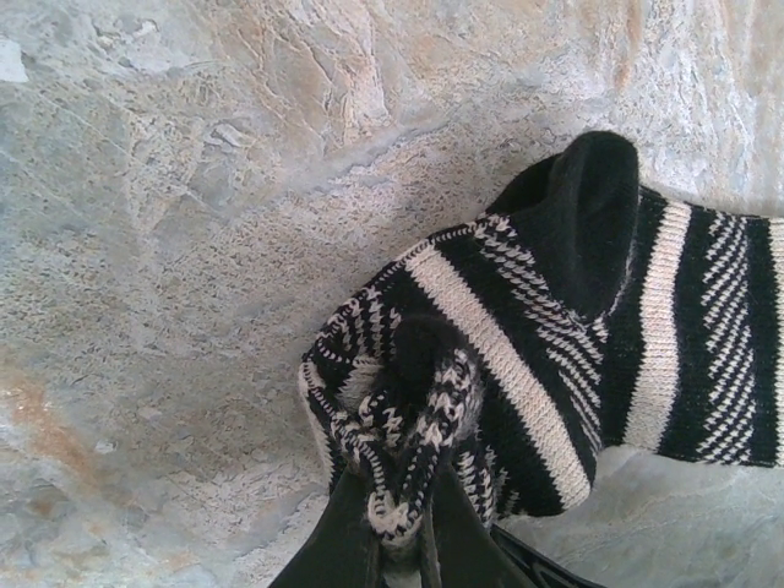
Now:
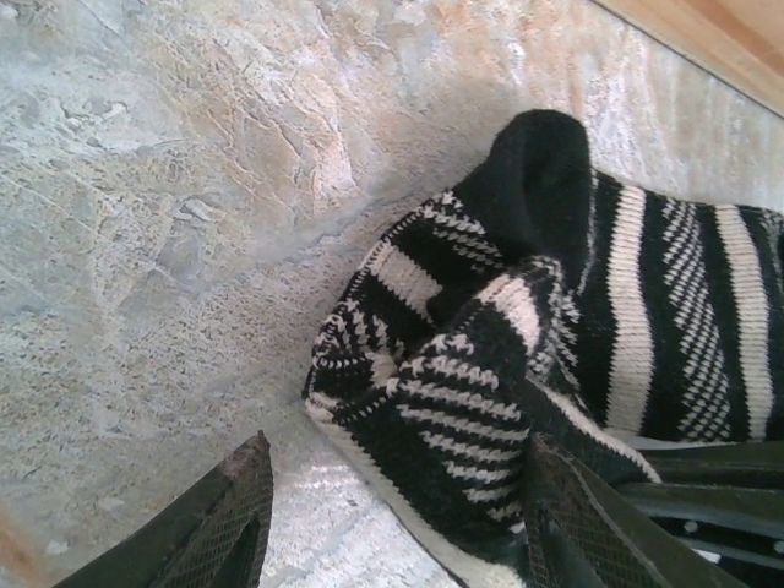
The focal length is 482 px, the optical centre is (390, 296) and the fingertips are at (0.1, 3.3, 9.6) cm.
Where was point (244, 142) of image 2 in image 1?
[274, 65]
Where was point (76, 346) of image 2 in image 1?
[114, 265]
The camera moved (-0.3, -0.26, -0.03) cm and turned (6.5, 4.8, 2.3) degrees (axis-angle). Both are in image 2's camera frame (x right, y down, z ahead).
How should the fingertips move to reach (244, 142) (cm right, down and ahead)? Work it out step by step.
In image 1: (274, 65)
Lens distortion: small
With the camera's turn undone = (274, 65) rotated by (-6.5, -4.8, -2.3) degrees = (229, 130)
Disparity in x = 229 - 244 = -15 px
Pixels from centre = 229 - 390 = -161 px
Depth = (focal length × move right - pixels from centre × move ahead) / disparity = (482 × (-0.3) - (-161) × (-0.03)) / (-15) = (-144.6 - 4.83) / (-15) = -149.43 / (-15) = 10.0 cm
Right of the camera = (x - centre x) × depth / focal length = (244 - 390) × 10.0 / 482 = -3.0 cm
Down from the camera = (y - centre y) × depth / focal length = (142 - 296) × 10.0 / 482 = -3.2 cm
From the fingertips = (right, down, depth) - fingertips = (-3.0, -3.2, 10.0) - (0.1, 3.3, 9.6) = (-3.1, -6.5, 0.4) cm
Between the fingers? no
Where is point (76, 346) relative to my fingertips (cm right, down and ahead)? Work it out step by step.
In image 1: (114, 265)
Lens distortion: small
With the camera's turn undone = (114, 265) rotated by (-6.5, -4.8, -2.3) degrees = (57, 332)
Disparity in x = 57 - 76 = -19 px
Pixels from centre = 57 - 390 = -333 px
Depth = (focal length × move right - pixels from centre × move ahead) / disparity = (482 × (-0.3) - (-333) × (-0.03)) / (-19) = (-144.6 - 9.99) / (-19) = -154.59 / (-19) = 8.1 cm
Right of the camera = (x - centre x) × depth / focal length = (76 - 390) × 8.1 / 482 = -5.3 cm
Down from the camera = (y - centre y) × depth / focal length = (346 - 296) × 8.1 / 482 = 0.8 cm
From the fingertips = (right, down, depth) - fingertips = (-5.3, 0.8, 8.1) - (0.1, 3.3, 9.6) = (-5.4, -2.5, -1.5) cm
Between the fingers? no
